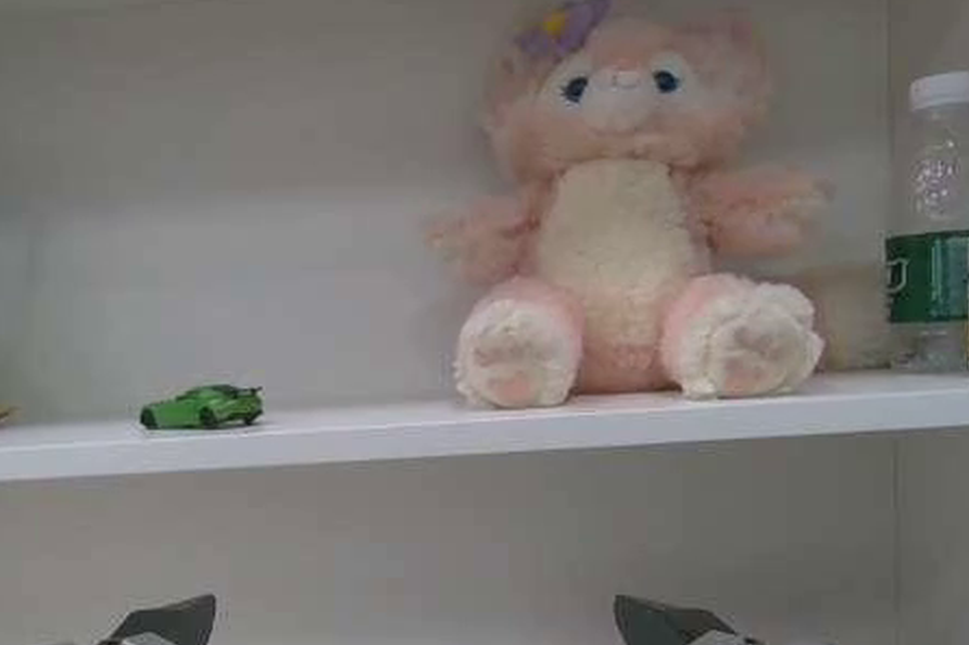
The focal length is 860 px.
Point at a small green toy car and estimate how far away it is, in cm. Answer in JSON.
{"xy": [207, 405], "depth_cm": 49.4}
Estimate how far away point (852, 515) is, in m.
0.666
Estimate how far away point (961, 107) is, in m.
0.510
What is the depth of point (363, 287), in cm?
68.3
